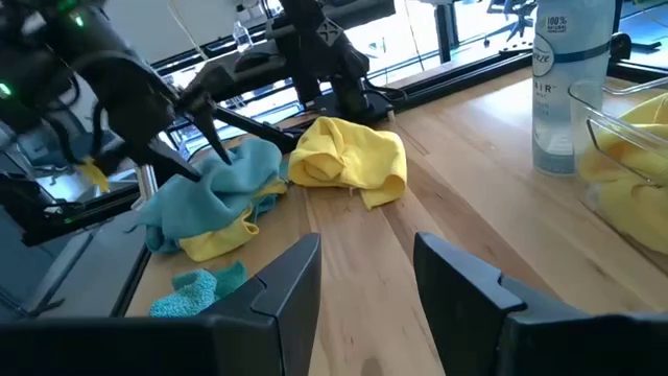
the yellow towel seen at (x=347, y=156) offset left or right of the jaws - 0.003 metres left
the teal towel seen at (x=191, y=209) left-right relation to gripper - left
forward distance from the gripper tips along the tool axis to the yellow towel seen at (x=347, y=156) - 0.371 metres
in-plane offset from the tool axis to the bottle seen at (x=576, y=21) - 0.184 metres right and 0.088 metres up
measured depth of the bottle seen at (x=576, y=21) - 0.278 metres
forward fingertip travel left to the teal towel seen at (x=191, y=209) - 0.266 metres
